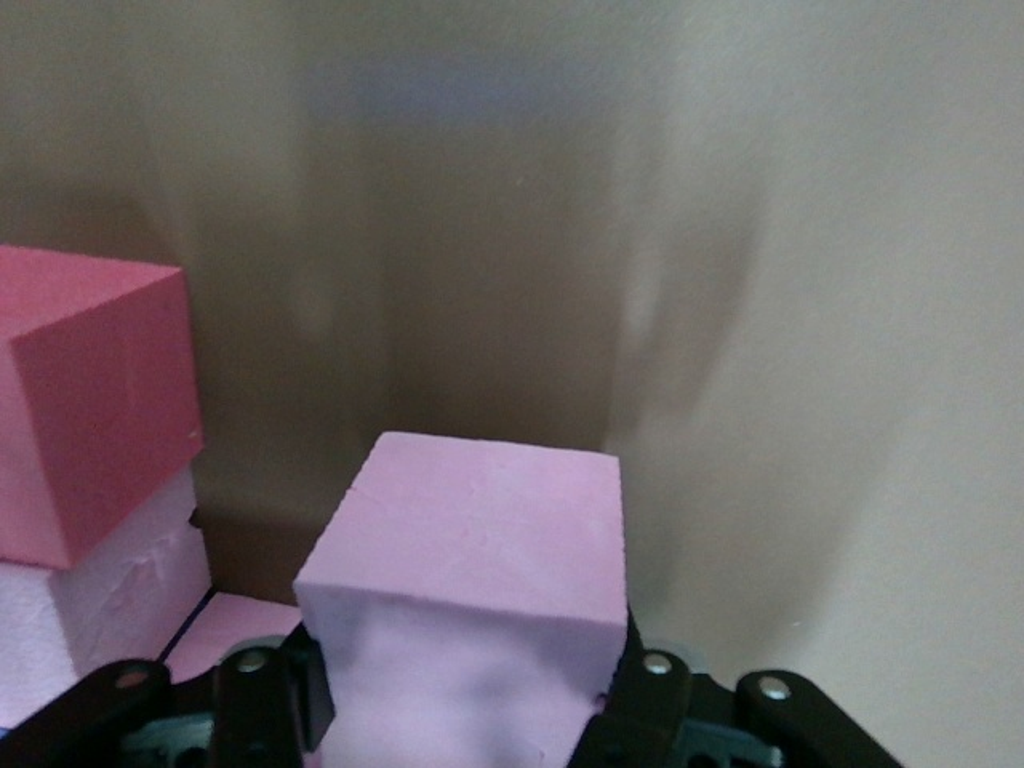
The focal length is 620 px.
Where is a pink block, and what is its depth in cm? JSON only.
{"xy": [98, 375], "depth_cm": 14.7}
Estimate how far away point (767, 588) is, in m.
0.20
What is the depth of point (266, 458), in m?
0.20
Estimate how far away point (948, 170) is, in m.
0.15
